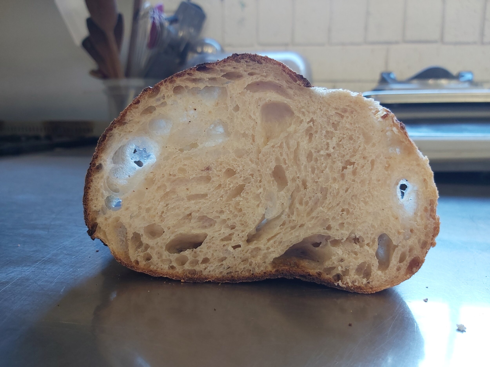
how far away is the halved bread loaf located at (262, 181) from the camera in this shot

18.9cm.

